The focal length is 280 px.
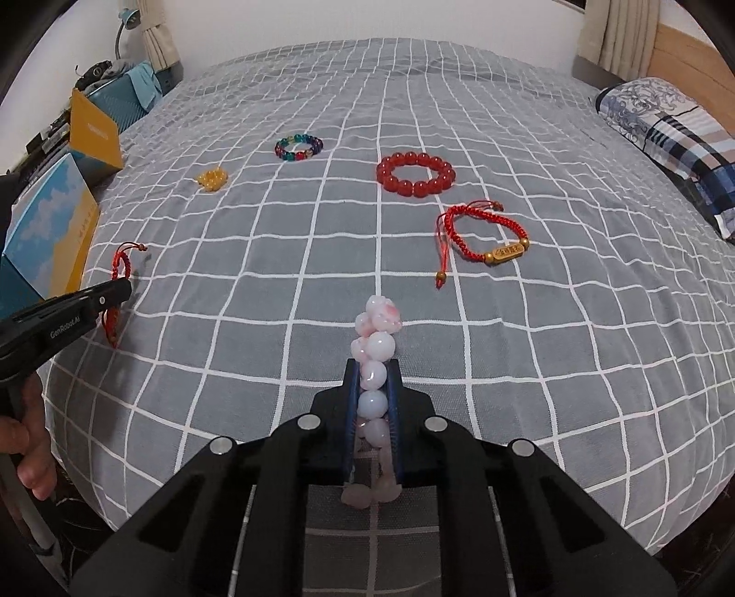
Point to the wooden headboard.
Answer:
(689, 51)

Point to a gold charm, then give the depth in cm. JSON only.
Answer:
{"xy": [506, 253], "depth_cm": 18.3}

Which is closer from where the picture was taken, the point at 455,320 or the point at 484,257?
the point at 455,320

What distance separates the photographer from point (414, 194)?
229 millimetres

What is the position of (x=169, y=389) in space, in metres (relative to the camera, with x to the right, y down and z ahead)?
(-0.123, 0.053, 0.130)

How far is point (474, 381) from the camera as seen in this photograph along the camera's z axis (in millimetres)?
133

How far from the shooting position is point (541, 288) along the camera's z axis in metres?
0.174

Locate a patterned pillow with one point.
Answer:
(675,133)

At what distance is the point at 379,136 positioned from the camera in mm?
302

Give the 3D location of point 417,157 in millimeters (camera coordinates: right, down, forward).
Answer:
(43, -145, 262)

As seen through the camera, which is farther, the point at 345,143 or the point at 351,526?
the point at 345,143

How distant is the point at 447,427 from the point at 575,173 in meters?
0.364

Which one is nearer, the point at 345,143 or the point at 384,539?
the point at 384,539

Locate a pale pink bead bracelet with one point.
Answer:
[377,342]

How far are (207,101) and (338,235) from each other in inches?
31.30

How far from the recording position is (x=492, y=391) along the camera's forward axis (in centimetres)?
12.9

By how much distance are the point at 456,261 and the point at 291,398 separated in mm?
133

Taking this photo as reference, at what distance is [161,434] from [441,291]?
18.8 centimetres

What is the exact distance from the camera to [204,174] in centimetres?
26.2

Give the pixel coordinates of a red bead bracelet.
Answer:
(416, 175)

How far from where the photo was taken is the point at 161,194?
0.252 meters

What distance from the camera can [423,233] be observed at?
0.200 metres
